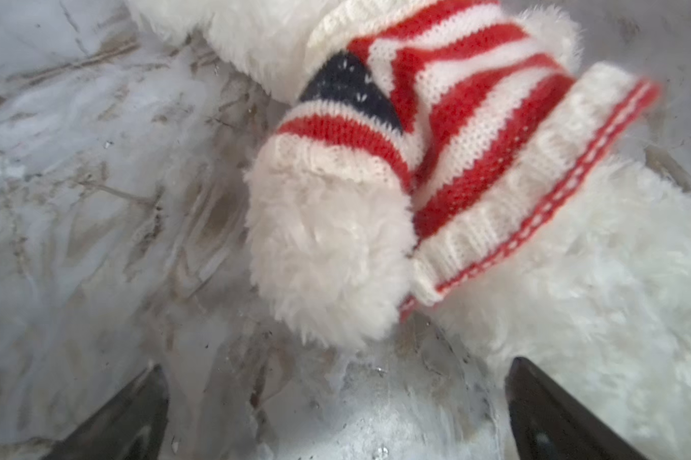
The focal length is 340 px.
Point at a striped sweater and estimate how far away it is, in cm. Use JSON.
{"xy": [438, 106], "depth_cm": 9.5}
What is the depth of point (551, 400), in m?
0.08
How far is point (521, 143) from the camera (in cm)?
8.9
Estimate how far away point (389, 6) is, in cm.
11.5
